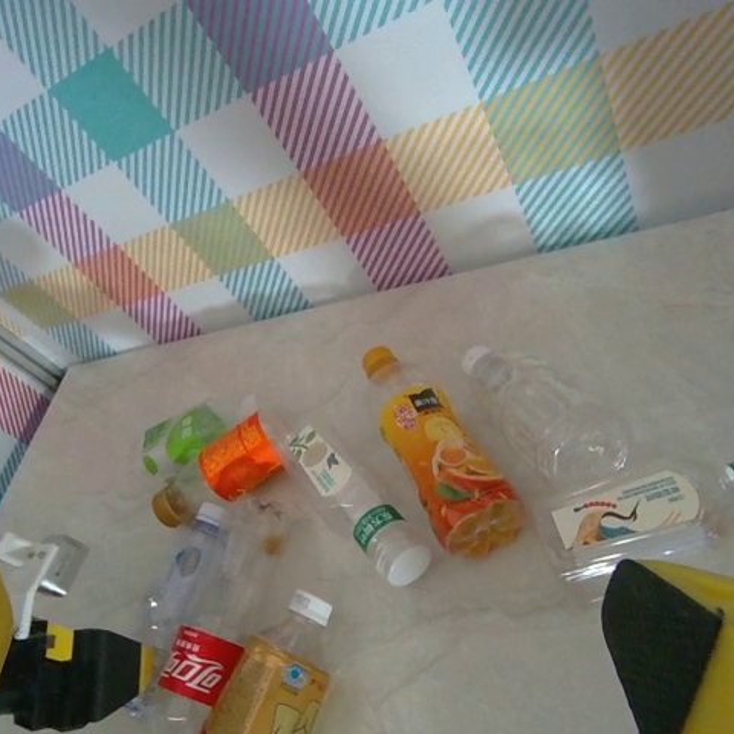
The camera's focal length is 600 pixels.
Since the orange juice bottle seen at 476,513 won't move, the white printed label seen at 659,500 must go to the left in the image to meet it.
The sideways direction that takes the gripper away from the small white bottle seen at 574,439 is left.
